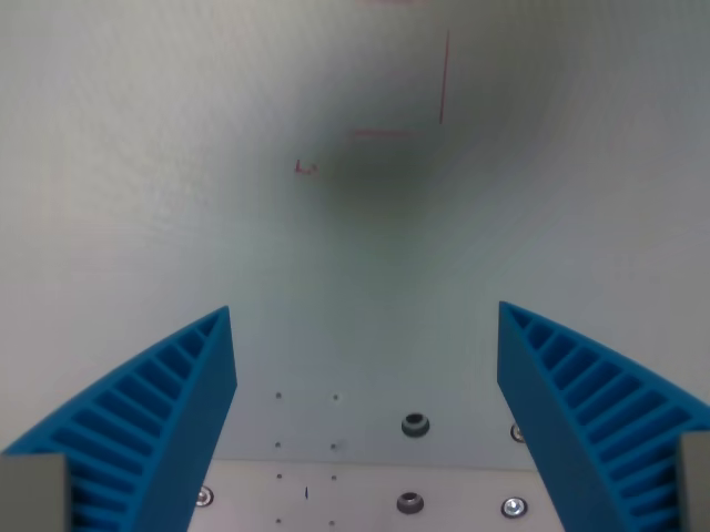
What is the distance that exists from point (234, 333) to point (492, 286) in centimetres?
15.2

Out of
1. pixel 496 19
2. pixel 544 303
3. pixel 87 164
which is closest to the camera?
pixel 496 19

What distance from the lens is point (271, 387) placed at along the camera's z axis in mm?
404

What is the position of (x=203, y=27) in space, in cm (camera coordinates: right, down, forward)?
(-7.7, -12.3, 33.6)

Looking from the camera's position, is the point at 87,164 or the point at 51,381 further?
the point at 51,381

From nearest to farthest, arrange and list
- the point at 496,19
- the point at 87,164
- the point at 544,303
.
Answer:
the point at 496,19 → the point at 87,164 → the point at 544,303

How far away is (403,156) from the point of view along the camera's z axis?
359 mm

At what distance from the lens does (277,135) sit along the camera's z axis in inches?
13.95

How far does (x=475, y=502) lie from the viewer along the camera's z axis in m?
0.432

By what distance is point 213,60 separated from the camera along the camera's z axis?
1.122 feet

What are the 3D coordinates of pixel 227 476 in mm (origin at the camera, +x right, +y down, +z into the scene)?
(-82, 128, 424)

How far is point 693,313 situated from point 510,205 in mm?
128

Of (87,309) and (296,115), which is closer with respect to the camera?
(296,115)

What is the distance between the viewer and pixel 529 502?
43.0 centimetres

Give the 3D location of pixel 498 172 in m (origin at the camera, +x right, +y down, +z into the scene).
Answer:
(0.075, -0.054, 0.362)

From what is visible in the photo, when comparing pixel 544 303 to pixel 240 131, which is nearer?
pixel 240 131

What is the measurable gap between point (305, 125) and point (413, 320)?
0.127m

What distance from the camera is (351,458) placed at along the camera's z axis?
42.1 cm

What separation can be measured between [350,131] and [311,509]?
0.241 metres

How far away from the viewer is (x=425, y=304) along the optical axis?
15.24 inches

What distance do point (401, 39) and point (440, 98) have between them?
1.40 inches

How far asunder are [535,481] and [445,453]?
2.40 inches

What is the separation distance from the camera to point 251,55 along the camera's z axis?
1.119 feet
